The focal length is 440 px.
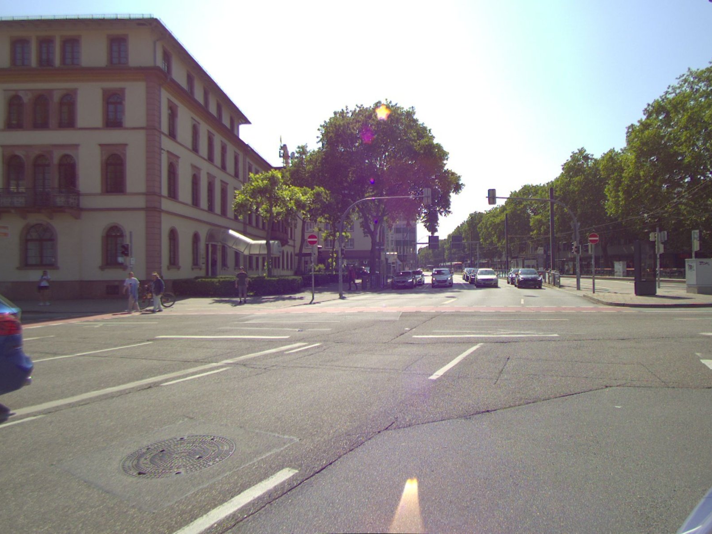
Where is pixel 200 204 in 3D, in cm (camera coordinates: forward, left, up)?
(3307, 1142, 446)

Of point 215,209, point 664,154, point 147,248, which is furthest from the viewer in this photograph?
point 664,154

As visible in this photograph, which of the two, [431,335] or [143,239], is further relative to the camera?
[143,239]

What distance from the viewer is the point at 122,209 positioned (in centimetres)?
2655

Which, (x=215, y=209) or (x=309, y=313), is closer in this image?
(x=309, y=313)

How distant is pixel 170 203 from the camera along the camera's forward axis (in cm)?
2851

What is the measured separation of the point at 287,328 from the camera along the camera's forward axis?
11804 millimetres

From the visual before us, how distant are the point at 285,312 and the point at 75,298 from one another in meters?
16.8

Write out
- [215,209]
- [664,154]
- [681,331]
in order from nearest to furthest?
[681,331], [215,209], [664,154]

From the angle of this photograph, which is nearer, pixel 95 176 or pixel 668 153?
pixel 95 176

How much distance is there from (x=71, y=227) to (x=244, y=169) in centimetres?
1844

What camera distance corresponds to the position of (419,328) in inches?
425

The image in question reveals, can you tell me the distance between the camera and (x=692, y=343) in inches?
303

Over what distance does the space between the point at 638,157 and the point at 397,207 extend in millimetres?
26096

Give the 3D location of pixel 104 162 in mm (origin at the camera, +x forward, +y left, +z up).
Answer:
(26823, 14854, 5955)

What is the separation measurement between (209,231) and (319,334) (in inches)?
1035

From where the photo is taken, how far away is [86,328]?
12.9m

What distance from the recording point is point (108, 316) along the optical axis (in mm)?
17306

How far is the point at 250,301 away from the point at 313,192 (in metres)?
15.6

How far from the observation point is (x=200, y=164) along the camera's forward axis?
109 feet

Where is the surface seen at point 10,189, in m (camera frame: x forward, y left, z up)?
(27.52, 20.73, 4.48)

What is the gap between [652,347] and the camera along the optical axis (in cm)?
750

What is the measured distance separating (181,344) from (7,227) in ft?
68.2
